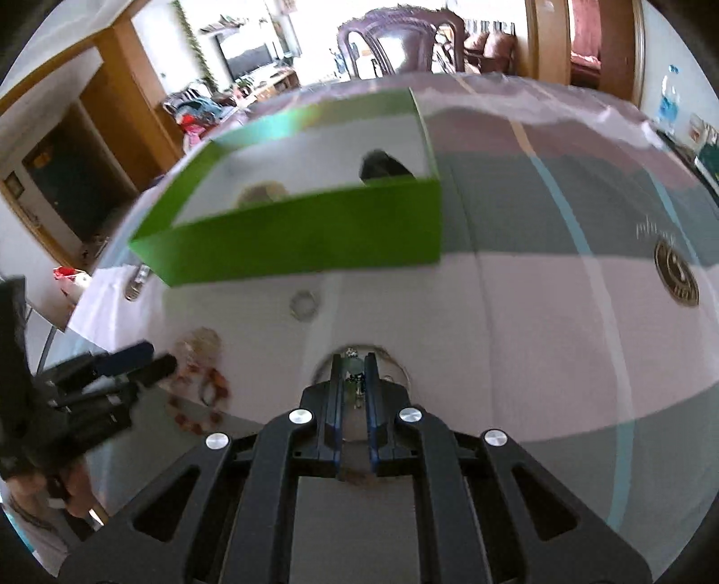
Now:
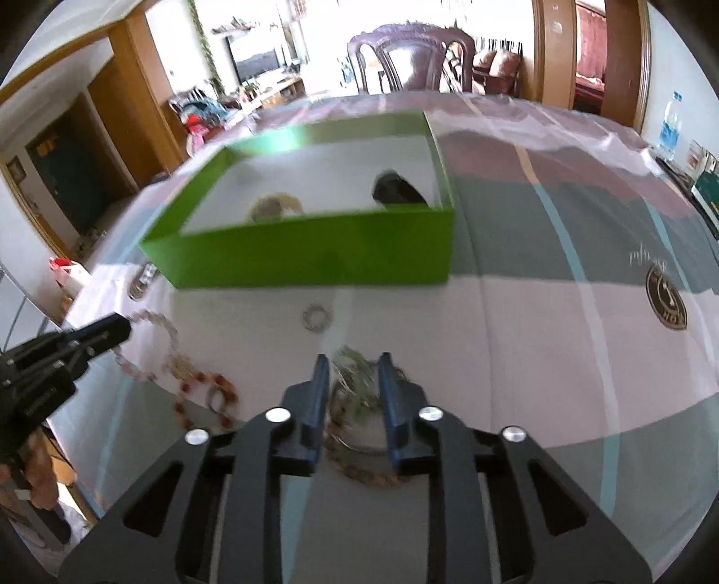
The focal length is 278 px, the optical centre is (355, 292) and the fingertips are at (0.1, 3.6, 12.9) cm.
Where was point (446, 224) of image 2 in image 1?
[434, 197]
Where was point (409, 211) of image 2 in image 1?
[393, 184]
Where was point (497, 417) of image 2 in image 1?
[498, 404]
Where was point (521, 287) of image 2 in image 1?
[521, 263]
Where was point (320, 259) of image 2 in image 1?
[307, 244]
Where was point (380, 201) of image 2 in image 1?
[368, 180]
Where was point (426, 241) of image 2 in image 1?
[412, 217]
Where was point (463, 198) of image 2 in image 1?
[456, 174]
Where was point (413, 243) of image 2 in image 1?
[398, 220]
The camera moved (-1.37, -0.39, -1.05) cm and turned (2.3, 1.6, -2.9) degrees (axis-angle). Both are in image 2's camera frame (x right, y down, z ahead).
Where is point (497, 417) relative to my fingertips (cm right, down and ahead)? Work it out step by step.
In image 1: (498, 404)
Lens distortion: too large to triangulate
Depth ≈ 14.3 cm
Right of the camera ≈ 8.8 cm
Down from the camera ≈ 7.7 cm
Offset = (right, down, depth) - fingertips = (8.8, 7.7, 14.3) - (0.1, 3.6, 12.9) = (8.7, 4.1, 1.4) cm
Between the fingers? no
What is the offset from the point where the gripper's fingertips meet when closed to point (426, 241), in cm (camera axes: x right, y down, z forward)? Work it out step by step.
In image 1: (412, 217)
Lens distortion: small
Corrected for the turn = (412, 217) rotated by (-2.3, -1.6, 2.9) degrees = (407, 232)
Shift in x = 407 - 426 = -19 px
Pixels from centre = 407 - 355 = 52 px
Depth = (focal length * move right - pixels from centre * move ahead) / shift = (278 * (-1.37) - 52 * (-1.05)) / (-19) = (-380.86 - (-54.6)) / (-19) = -326.26 / (-19) = 17.2 cm
Right of the camera ≈ 4.6 cm
Down from the camera ≈ -3.2 cm
Offset = (right, down, depth) - fingertips = (4.6, -3.2, 17.2) - (0.1, 3.6, 12.9) = (4.5, -6.8, 4.3) cm
Between the fingers? no
